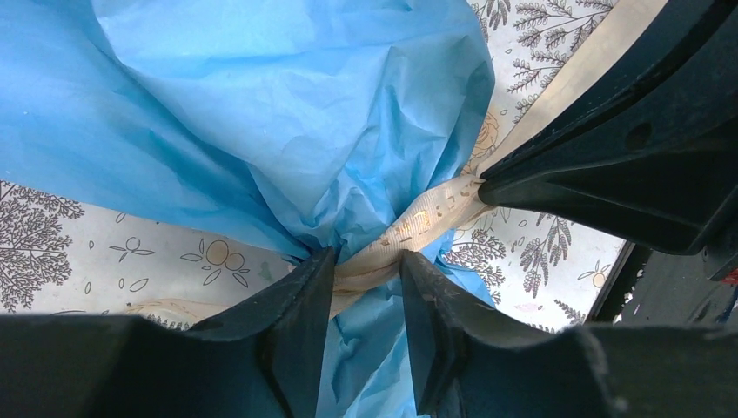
Q1. Who's farther from the camera here, the spot at (26, 110) or the spot at (517, 66)?
A1. spot at (517, 66)

Q2. Estimate the distance between the camera and the spot at (573, 279). Measure in cm. Round it. Leave out the unit.
A2. 22

Q3. How do the spot at (497, 313) and the spot at (467, 67) compare, which is closer to the camera?
A3. spot at (497, 313)

Q4. Give me the range from the camera to the spot at (60, 77). Measure in cm. Round it. Leave out the unit.
A4. 10

Q5. How far from the camera would you say the spot at (474, 53) is, in cm? Round it. Leave out the unit.
A5. 14

Q6. Say how far the spot at (573, 279) is from the spot at (497, 313). Measure in cm. Round it. Leave out the unit.
A6. 16

